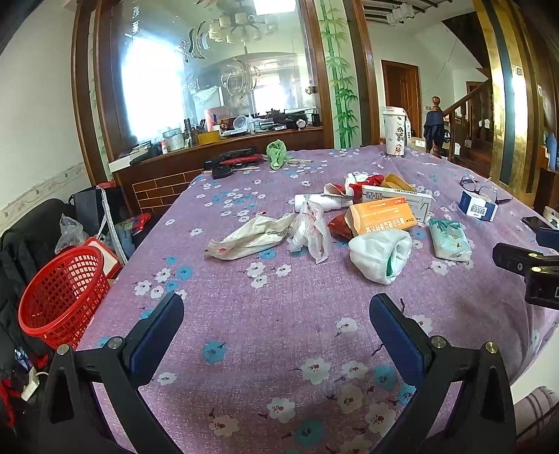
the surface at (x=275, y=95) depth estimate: 100.7 cm
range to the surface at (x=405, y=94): 371.5 cm
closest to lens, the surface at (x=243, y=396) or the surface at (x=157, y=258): the surface at (x=243, y=396)
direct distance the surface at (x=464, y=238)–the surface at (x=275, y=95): 109.3 cm
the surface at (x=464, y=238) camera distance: 21.6 cm
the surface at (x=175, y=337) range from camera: 17.7 cm
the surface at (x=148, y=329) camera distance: 7.0 cm
